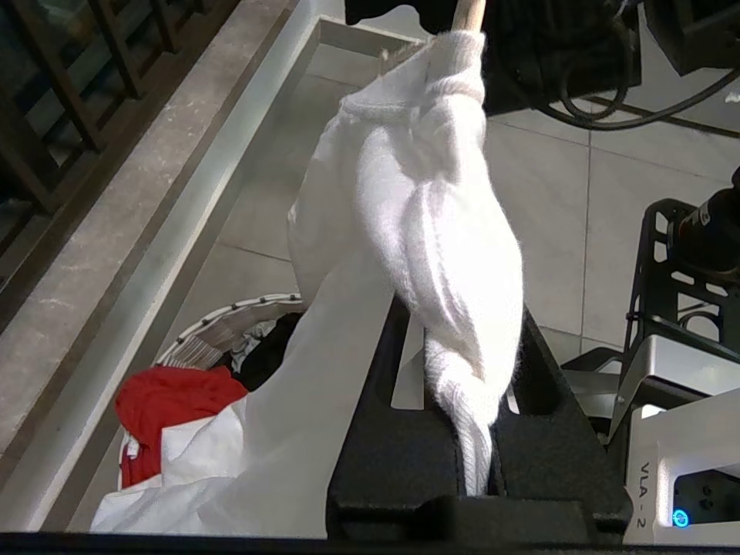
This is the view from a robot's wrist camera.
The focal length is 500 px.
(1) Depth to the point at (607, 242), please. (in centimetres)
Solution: 120.4 centimetres.
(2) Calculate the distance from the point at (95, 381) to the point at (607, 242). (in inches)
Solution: 44.2 inches.
